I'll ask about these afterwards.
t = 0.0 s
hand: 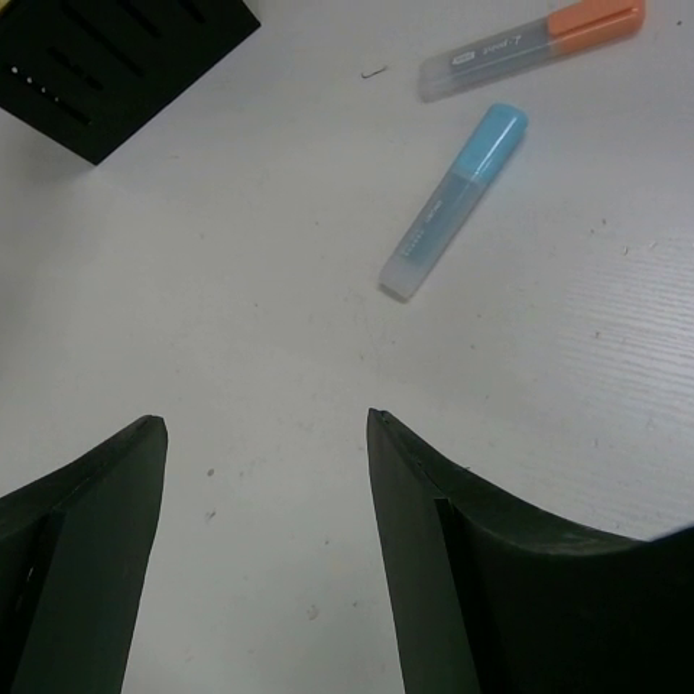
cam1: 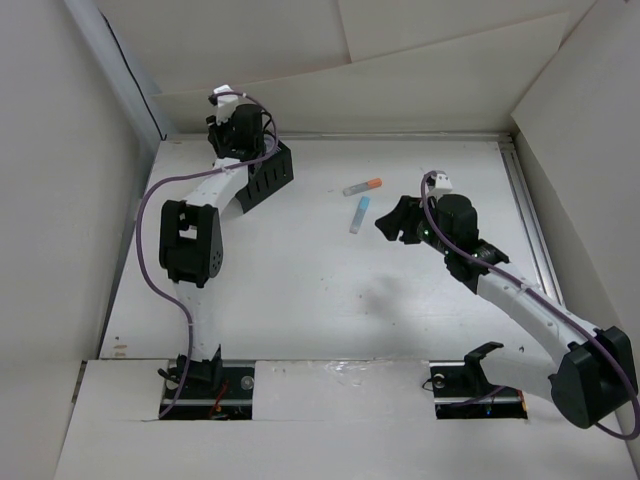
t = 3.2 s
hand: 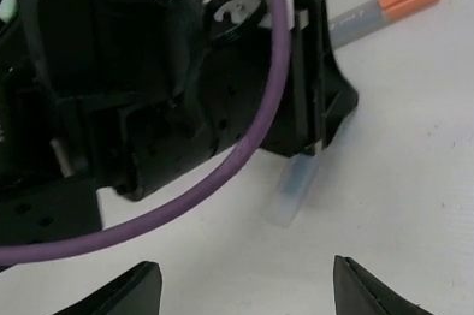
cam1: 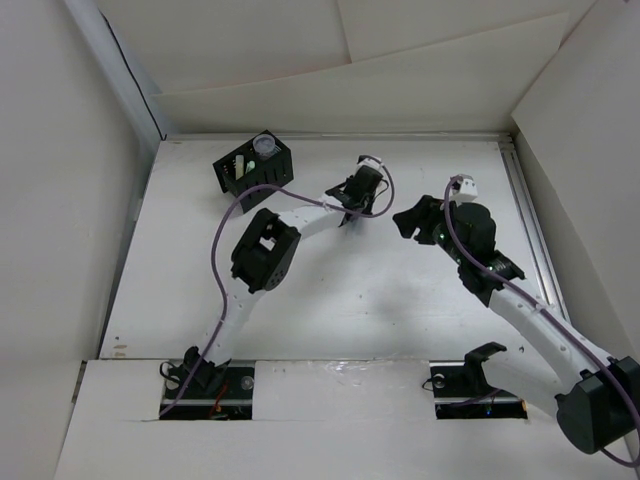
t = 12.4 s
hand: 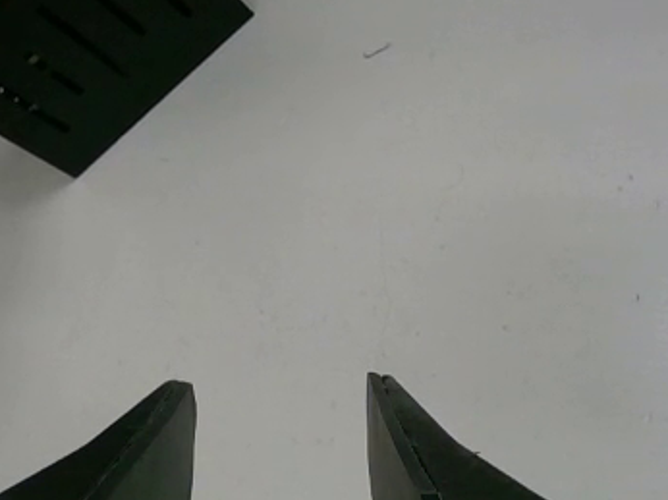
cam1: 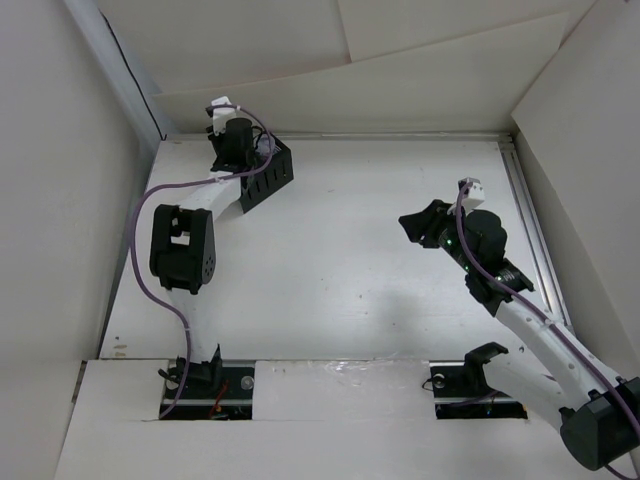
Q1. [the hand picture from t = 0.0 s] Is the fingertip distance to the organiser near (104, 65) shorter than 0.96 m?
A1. Yes

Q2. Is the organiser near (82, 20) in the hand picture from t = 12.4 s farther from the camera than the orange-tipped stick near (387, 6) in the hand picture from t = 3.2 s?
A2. Yes

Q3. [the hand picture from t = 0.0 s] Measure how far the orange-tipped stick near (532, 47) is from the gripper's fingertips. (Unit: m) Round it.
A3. Roughly 0.29 m

